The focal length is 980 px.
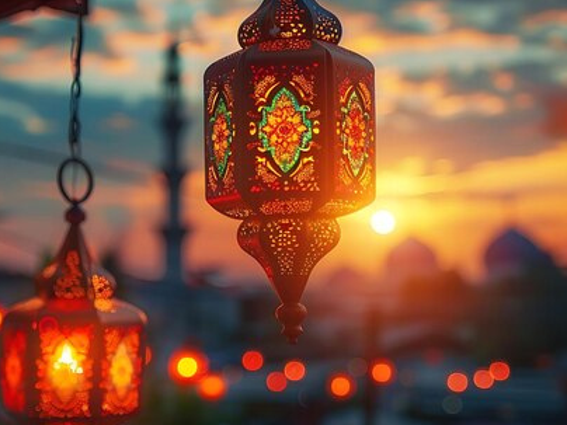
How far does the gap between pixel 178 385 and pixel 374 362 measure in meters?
2.36

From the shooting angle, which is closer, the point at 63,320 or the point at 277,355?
the point at 63,320

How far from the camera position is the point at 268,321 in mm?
46135

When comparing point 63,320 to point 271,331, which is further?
point 271,331

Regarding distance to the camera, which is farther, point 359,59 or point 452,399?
point 452,399

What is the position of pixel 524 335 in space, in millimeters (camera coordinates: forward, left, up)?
(33213, -8028, -4128)

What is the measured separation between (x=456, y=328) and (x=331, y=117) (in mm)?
38869

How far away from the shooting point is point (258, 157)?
7.80ft

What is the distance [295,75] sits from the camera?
2.39 metres

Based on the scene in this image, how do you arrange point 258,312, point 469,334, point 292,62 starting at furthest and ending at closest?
point 258,312 → point 469,334 → point 292,62

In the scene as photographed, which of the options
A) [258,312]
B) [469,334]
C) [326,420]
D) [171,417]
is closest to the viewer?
[171,417]

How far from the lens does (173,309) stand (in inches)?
1014

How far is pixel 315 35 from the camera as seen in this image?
248 cm

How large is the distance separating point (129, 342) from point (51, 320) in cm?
24

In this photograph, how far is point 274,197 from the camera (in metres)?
2.39

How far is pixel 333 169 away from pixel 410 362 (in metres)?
34.0

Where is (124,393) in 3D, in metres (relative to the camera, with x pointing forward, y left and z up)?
(2.78, 0.45, -0.52)

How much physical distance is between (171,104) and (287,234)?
2590 cm

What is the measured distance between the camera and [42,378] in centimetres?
268

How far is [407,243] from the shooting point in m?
44.5

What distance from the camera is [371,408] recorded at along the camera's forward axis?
11.8 meters

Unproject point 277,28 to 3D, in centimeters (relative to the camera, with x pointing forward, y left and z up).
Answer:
(247, 2, 46)

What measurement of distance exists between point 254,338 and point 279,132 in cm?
4233
